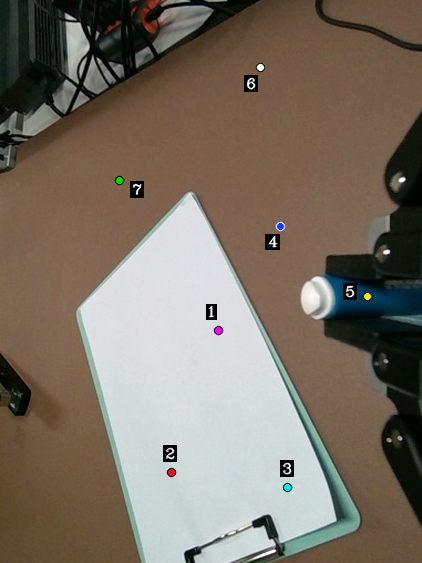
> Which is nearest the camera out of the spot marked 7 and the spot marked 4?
The spot marked 4
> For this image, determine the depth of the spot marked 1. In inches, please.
14.8 inches
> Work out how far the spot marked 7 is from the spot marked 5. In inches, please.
16.3 inches
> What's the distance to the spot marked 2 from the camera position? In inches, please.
15.3 inches
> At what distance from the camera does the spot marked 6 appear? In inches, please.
15.3 inches
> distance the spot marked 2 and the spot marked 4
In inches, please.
9.4 inches
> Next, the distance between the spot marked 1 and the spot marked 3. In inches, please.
5.2 inches
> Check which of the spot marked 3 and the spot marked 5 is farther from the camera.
The spot marked 3
